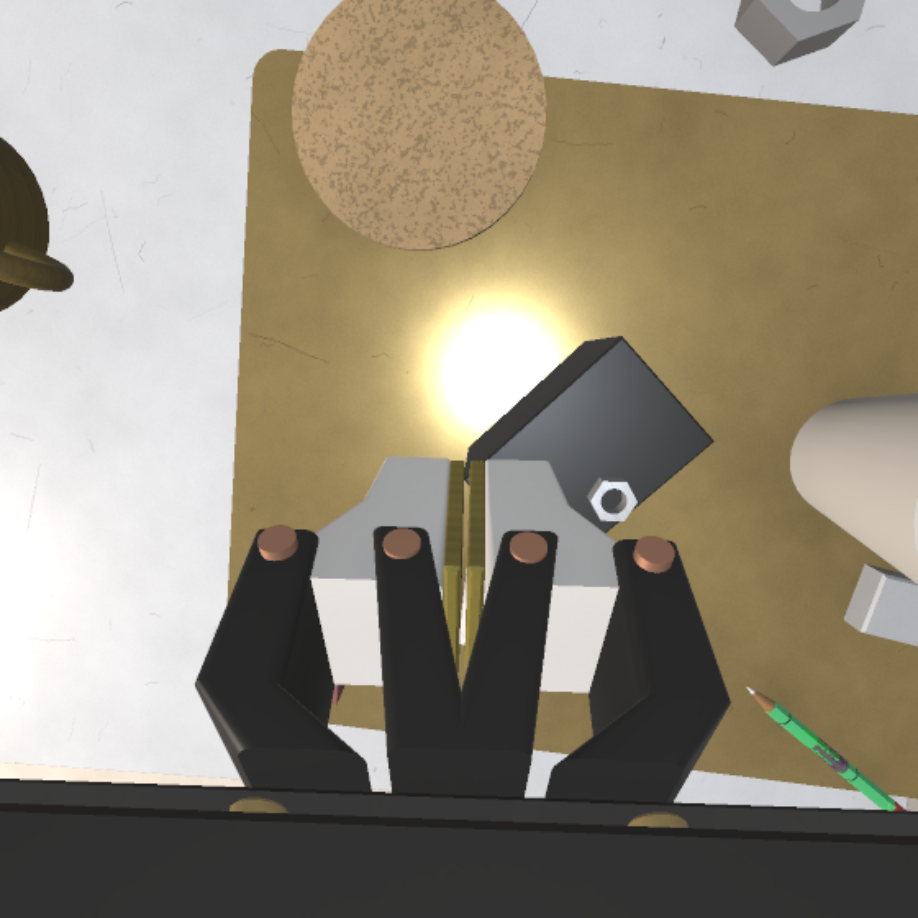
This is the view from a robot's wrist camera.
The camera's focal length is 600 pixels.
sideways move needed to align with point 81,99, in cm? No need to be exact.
About 17 centimetres left, I think.
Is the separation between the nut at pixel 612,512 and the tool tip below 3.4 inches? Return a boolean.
false
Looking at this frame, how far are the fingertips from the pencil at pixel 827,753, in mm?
Something like 283 millimetres.
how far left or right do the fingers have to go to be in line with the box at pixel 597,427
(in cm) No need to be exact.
About 4 centimetres right, I think.
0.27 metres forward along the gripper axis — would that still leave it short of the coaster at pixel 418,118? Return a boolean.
false
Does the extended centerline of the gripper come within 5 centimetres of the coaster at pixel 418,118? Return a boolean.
true
